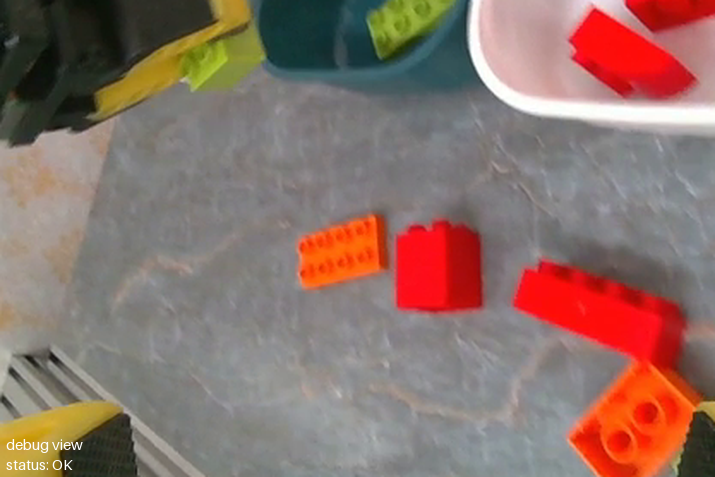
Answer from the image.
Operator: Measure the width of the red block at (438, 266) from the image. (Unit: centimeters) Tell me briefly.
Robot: The red block at (438, 266): about 4.3 cm.
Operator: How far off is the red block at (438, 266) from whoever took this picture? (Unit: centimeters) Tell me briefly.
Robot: It's 32.0 cm away.
